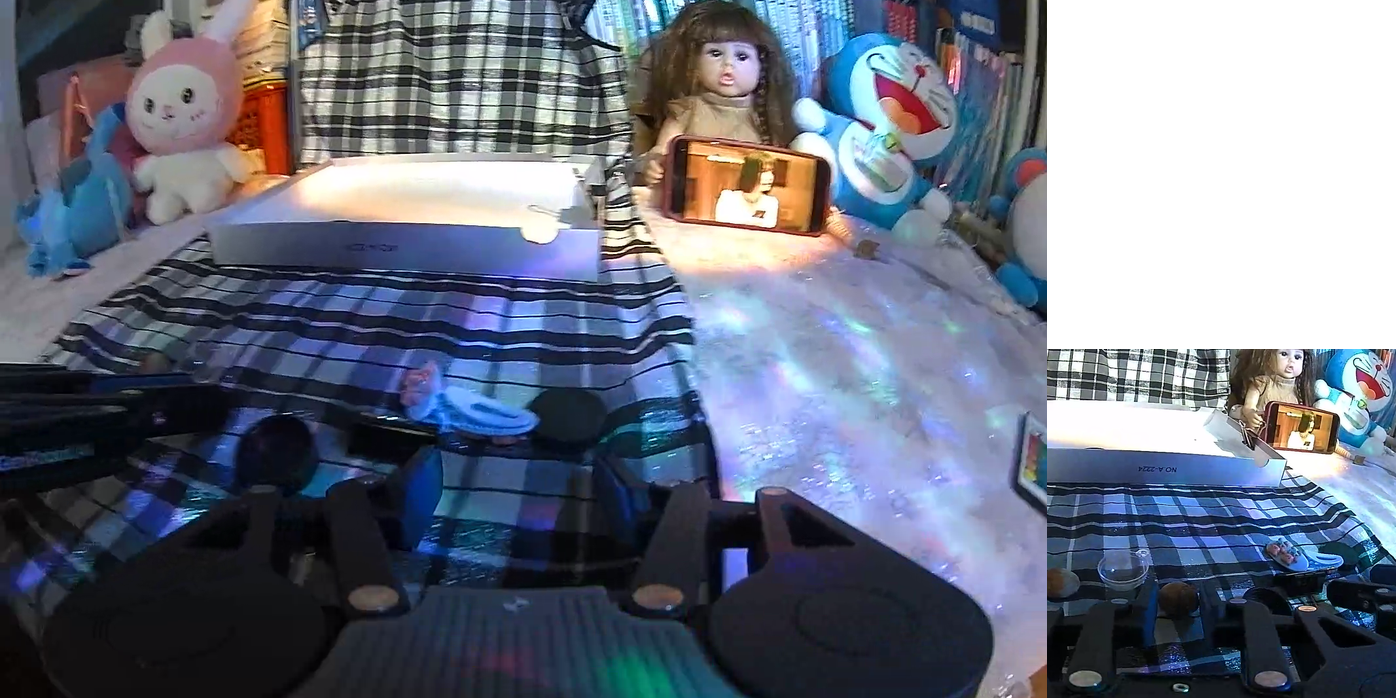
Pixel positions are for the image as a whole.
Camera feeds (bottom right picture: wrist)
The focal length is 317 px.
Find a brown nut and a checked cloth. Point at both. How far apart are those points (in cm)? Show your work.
Brown nut: pixel (1177, 599), depth: about 16.7 cm
Checked cloth: pixel (1056, 524), depth: about 22.7 cm
Offset in the image plane: about 10.0 cm
Depth offset = 22.7 - 16.7 = 6.0 cm
Total distance = sqrt(offset in the image plane^2 + depth offset^2) = sqrt(10.0^2 + 6.0^2) = 11.7 cm
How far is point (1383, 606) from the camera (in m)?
0.13
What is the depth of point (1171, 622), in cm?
16.6
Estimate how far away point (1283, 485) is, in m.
0.36
